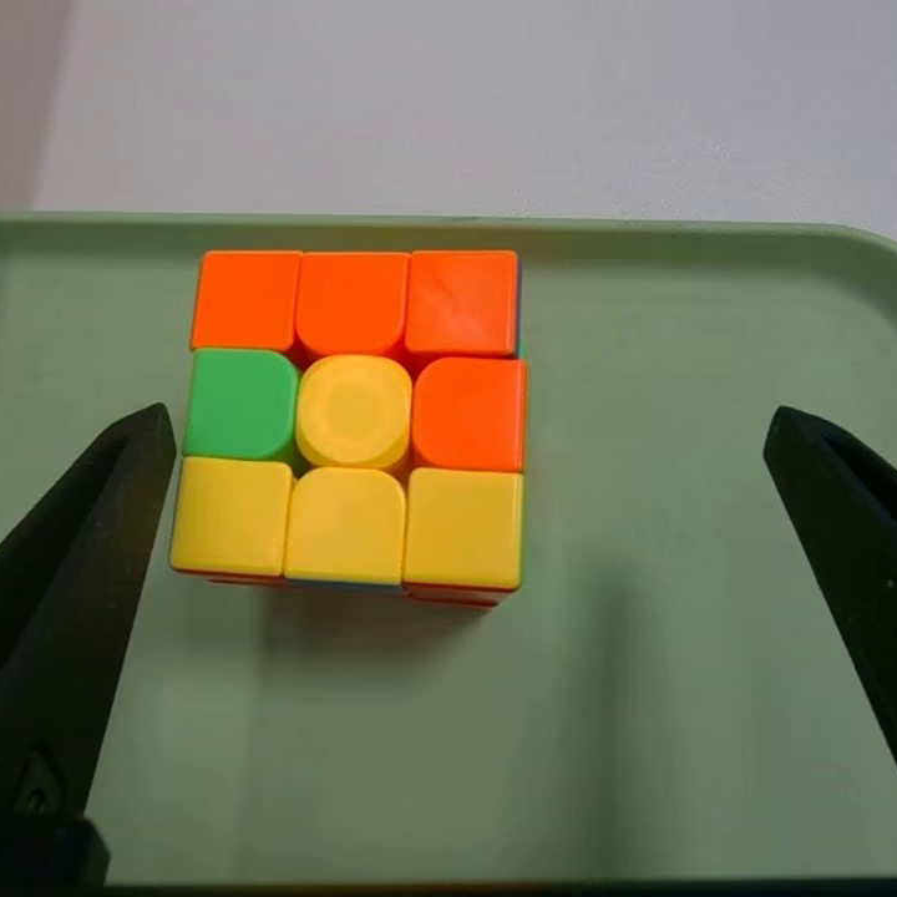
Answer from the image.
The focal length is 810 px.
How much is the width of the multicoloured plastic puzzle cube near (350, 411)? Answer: About 0.054 m.
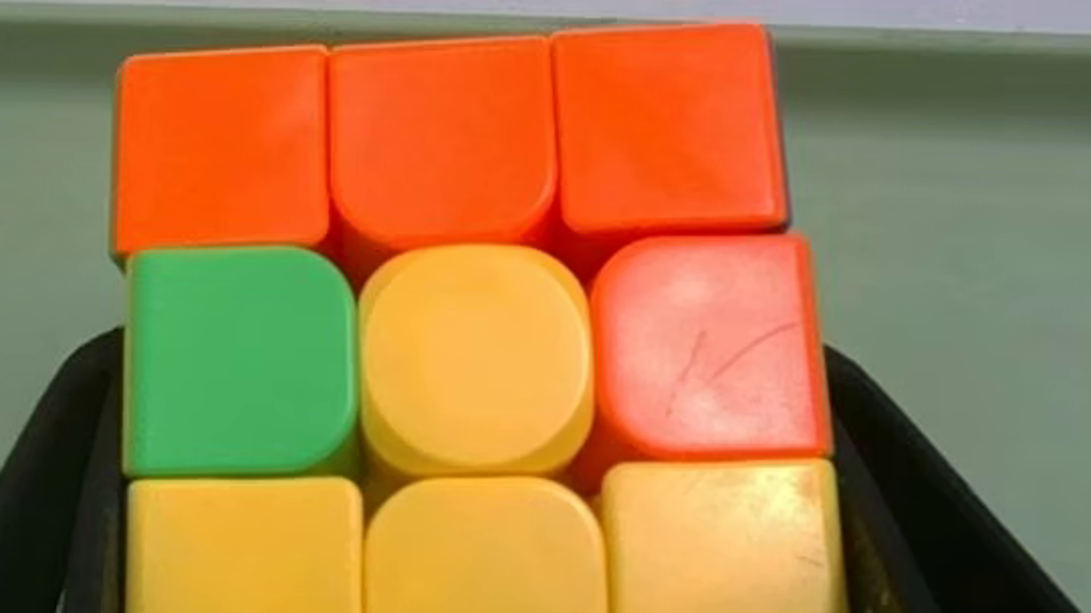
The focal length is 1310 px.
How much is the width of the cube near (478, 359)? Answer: About 0.019 m.
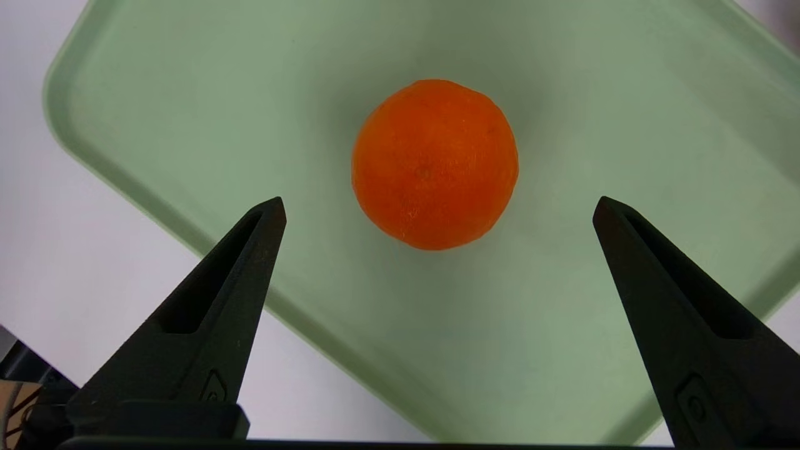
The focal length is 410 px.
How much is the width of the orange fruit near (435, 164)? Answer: About 0.068 m.
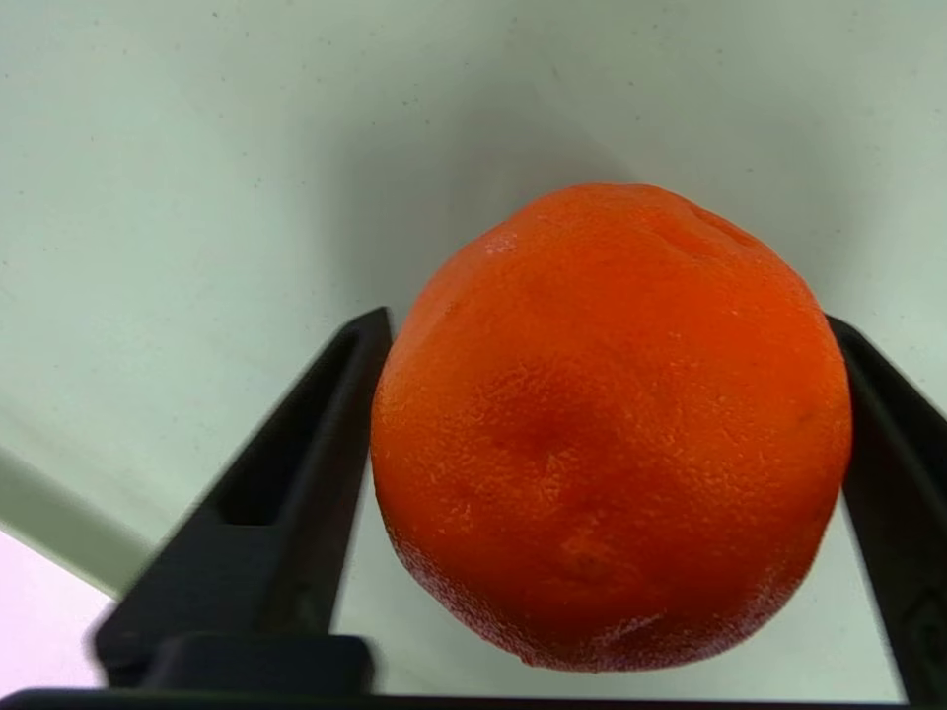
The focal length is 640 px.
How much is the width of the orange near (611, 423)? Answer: About 0.058 m.
